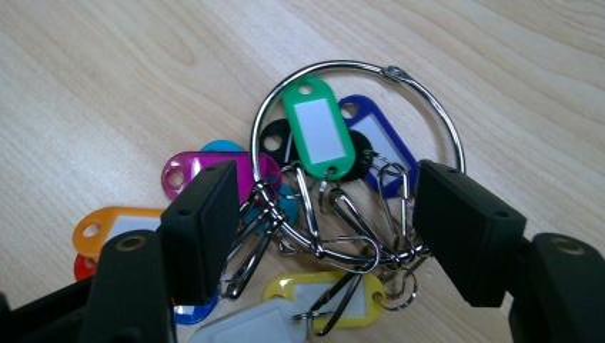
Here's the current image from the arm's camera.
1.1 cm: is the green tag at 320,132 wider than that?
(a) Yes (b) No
(a)
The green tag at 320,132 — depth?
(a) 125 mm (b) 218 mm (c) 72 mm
(a)
